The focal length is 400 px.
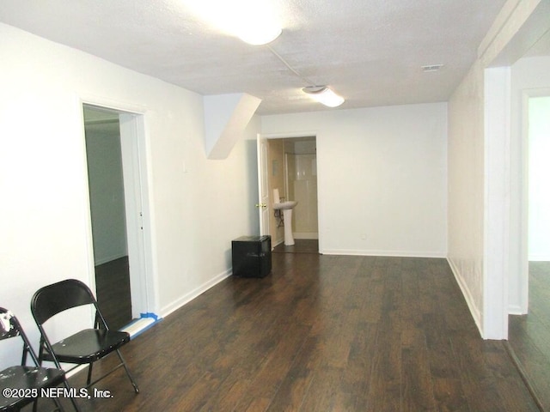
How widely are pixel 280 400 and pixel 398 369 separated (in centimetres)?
93

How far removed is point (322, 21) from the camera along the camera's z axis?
259 centimetres

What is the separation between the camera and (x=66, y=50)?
3.00m

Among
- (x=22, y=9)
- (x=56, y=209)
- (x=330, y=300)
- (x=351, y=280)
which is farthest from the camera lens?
(x=351, y=280)

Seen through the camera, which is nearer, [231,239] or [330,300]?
[330,300]

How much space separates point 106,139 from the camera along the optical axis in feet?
22.7

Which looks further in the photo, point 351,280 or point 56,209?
point 351,280

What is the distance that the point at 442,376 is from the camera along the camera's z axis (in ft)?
9.15

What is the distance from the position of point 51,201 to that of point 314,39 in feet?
7.31

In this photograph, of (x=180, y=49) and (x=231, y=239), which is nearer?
(x=180, y=49)

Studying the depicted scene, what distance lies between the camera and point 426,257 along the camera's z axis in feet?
20.9

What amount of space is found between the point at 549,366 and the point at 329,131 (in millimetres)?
4653

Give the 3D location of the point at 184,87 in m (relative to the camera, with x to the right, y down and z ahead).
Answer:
(-1.02, -1.34, 4.53)

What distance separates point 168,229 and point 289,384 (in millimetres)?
2198

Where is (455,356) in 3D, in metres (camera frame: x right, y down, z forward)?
(1.38, 1.15, 3.07)

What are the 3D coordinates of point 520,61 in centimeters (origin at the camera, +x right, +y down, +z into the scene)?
(229, -135, 375)

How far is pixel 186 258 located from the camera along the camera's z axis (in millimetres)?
4633

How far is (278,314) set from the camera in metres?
4.09

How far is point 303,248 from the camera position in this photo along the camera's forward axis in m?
7.46

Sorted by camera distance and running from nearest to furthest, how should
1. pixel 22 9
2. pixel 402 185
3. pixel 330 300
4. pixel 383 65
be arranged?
pixel 22 9, pixel 383 65, pixel 330 300, pixel 402 185

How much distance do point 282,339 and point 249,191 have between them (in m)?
3.48

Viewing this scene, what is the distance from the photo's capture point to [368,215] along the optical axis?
6684 millimetres

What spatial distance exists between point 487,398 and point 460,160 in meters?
3.05
